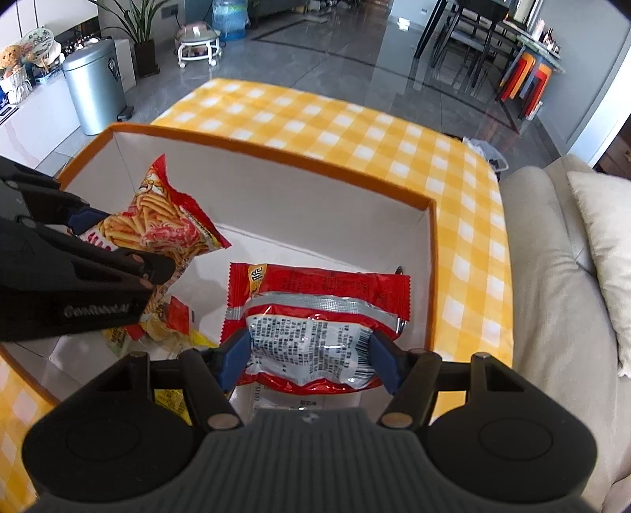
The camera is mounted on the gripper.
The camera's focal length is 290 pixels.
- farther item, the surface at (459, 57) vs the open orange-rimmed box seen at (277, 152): The surface at (459, 57)
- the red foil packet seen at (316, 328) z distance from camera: 5.6 inches
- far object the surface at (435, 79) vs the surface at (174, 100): The surface at (435, 79)
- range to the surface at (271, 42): 68.2 inches
